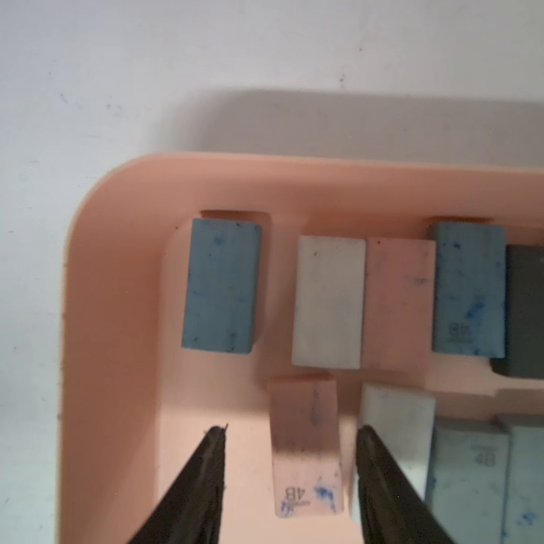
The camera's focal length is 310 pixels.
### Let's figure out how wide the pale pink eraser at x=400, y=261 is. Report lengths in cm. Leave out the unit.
2.4

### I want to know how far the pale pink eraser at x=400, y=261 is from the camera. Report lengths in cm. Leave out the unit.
11.0

